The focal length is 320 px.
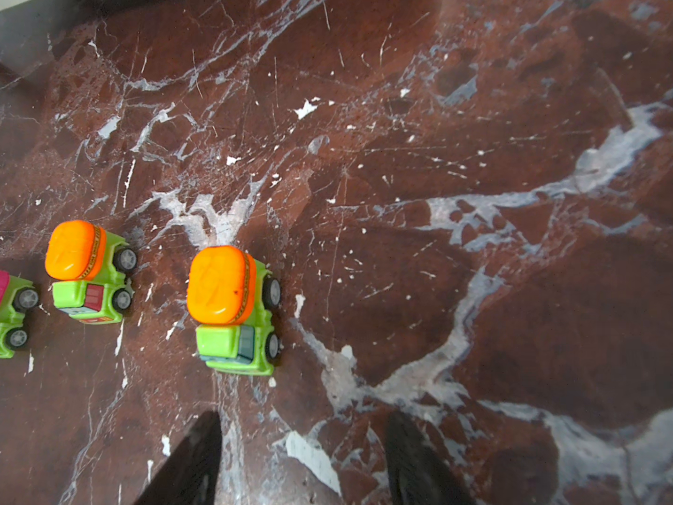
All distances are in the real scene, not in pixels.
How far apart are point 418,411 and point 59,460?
192 mm

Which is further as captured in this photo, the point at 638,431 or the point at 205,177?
the point at 205,177

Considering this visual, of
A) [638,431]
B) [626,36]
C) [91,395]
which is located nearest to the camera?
[638,431]

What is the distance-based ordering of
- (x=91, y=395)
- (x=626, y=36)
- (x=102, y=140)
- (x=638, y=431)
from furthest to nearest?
1. (x=102, y=140)
2. (x=91, y=395)
3. (x=626, y=36)
4. (x=638, y=431)

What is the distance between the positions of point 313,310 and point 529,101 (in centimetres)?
12.5

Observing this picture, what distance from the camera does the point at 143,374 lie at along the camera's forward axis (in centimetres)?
15.9

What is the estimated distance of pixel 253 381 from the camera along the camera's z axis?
5.68 inches

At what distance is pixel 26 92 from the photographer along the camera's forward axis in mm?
259

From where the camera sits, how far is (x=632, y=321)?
0.390 ft

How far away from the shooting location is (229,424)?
14.2 cm

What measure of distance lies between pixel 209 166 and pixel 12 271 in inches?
6.84

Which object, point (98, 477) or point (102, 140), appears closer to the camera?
point (98, 477)

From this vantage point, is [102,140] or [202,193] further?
[102,140]

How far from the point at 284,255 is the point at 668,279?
14.0cm

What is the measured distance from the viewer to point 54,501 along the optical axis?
0.154m

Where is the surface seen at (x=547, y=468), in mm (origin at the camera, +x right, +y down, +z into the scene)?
(68, 66, 114)

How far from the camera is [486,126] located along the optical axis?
5.78 inches

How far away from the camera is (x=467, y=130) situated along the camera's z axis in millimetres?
148

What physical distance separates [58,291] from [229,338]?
0.105 m

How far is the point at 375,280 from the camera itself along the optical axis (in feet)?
0.466

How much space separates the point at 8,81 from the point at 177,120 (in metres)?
0.246

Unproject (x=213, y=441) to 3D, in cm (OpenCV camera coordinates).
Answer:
(-3.4, 4.8, 8.3)

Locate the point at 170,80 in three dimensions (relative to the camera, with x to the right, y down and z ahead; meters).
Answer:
(-0.117, -0.114, 0.209)
